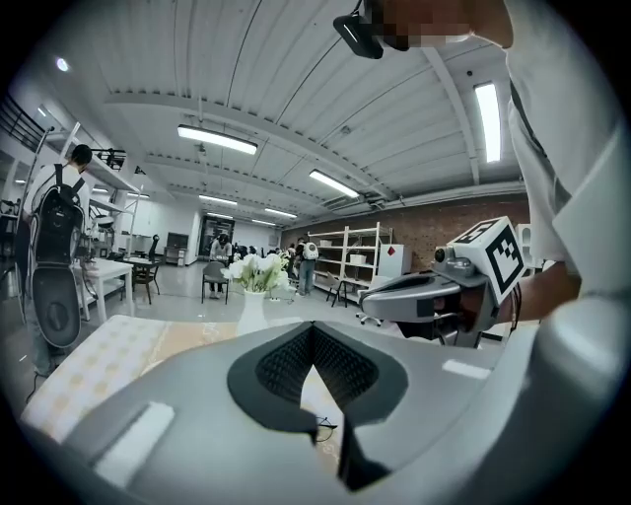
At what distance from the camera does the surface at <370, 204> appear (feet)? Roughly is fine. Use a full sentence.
In camera coordinates, the surface at <370, 204> has a depth of 12 feet.
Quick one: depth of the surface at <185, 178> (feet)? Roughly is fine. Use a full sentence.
Looking through the camera, the surface at <185, 178> is about 11 feet away.
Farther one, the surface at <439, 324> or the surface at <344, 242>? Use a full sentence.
Ranking the surface at <439, 324> and the surface at <344, 242> by depth, the farther comes out as the surface at <344, 242>.
